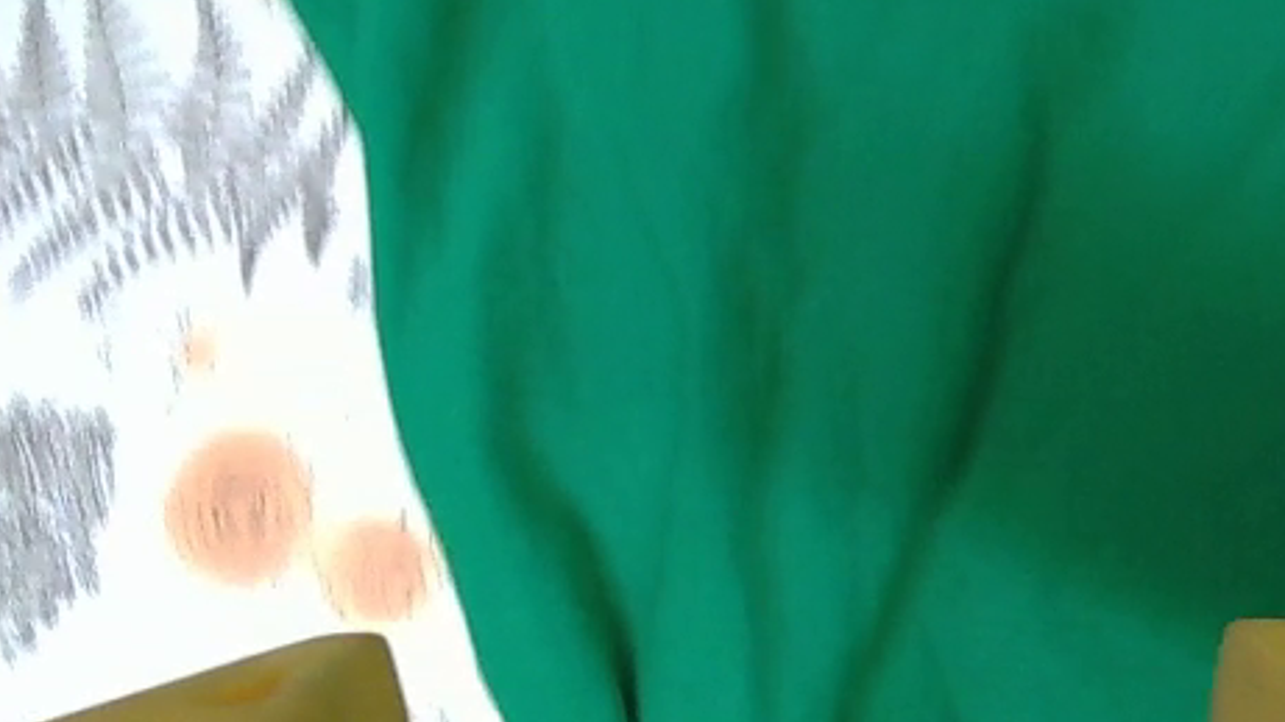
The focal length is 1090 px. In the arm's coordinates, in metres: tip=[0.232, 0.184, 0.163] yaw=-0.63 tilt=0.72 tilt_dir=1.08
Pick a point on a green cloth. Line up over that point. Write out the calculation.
Green cloth: pixel (1016, 96)
Where the gripper would land: (888, 613)
Gap right in the picture ≈ 0.034 m
Gap up in the picture ≈ 0.116 m
Picture right, in the arm's axes = (cos(yaw), sin(yaw)) = (cos(-0.63), sin(-0.63)) = (0.808, -0.589)
Picture up, in the arm's axes = (-sin(yaw), cos(yaw)) = (0.589, 0.808)
Move = gap right * picture right + gap up * picture up = 0.034 * (0.808, -0.589) + 0.116 * (0.589, 0.808) = (0.096, 0.074) m
Goal = tip + move = (0.232, 0.184) + (0.096, 0.074) = (0.328, 0.258) m
Length of the move = sqrt(0.096^2 + 0.074^2) = 0.121 m
Lined up before the move (within 0.02 m)? 0.121 >= 0.02, so no
